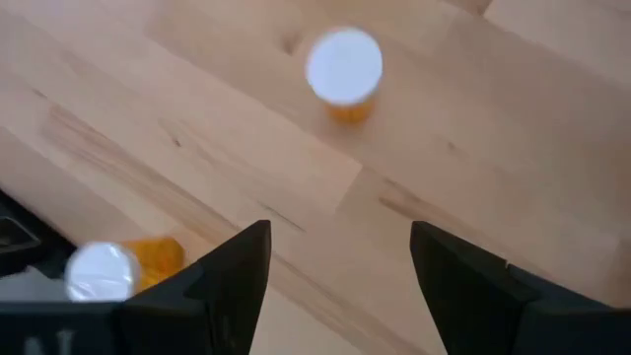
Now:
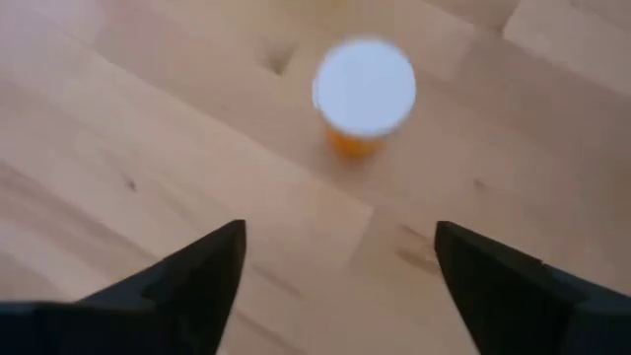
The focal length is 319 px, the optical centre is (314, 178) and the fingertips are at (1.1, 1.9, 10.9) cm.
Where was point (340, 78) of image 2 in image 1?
[326, 62]
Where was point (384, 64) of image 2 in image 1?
[358, 50]
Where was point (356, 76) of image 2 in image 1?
[338, 61]
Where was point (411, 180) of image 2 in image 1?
[395, 142]
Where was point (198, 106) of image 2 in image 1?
[228, 82]
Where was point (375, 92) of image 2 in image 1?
[351, 72]
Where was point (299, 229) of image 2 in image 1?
[303, 180]
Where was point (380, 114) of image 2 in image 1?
[354, 89]
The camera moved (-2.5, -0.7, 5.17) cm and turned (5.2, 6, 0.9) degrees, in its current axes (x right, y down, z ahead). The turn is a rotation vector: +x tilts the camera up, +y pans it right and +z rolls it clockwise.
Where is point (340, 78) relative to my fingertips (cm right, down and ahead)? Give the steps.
Match in image 1: (326, 62)
Lens distortion: small
Without the rotation = (326, 62) rotated by (-5.2, -6, -0.9) degrees = (291, 94)
Shift in x = 291 − 340 = -49 px
Pixels from centre = 291 − 314 = -23 px
Depth = (focal length × move right − pixels from centre × move ahead) / shift = (319 × (-2.5) − (-23) × 5.17) / (-49) = (-797.5 − (-118.91)) / (-49) = -678.59 / (-49) = 13.8 cm
Right of the camera = (x − centre x) × depth / focal length = (340 − 314) × 13.8 / 319 = 1.1 cm
Down from the camera = (y − centre y) × depth / focal length = (78 − 178) × 13.8 / 319 = -4.3 cm
Offset = (right, down, depth) − fingertips = (1.1, -4.3, 13.8) − (1.1, 1.9, 10.9) = (0.0, -6.2, 2.9) cm
Between the fingers? no
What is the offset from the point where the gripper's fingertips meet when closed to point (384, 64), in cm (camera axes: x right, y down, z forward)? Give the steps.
Match in image 1: (358, 50)
Lens distortion: small
Without the rotation = (358, 50) rotated by (-5.2, -6, -0.9) degrees = (322, 83)
Shift in x = 322 − 384 = -62 px
Pixels from centre = 322 − 314 = 8 px
Depth = (focal length × move right − pixels from centre × move ahead) / shift = (319 × (-2.5) − 8 × 5.17) / (-62) = (-797.5 − 41.36) / (-62) = -838.86 / (-62) = 13.5 cm
Right of the camera = (x − centre x) × depth / focal length = (384 − 314) × 13.5 / 319 = 3.0 cm
Down from the camera = (y − centre y) × depth / focal length = (64 − 178) × 13.5 / 319 = -4.8 cm
Offset = (right, down, depth) − fingertips = (3.0, -4.8, 13.5) − (1.1, 1.9, 10.9) = (1.9, -6.7, 2.6) cm
Between the fingers? no
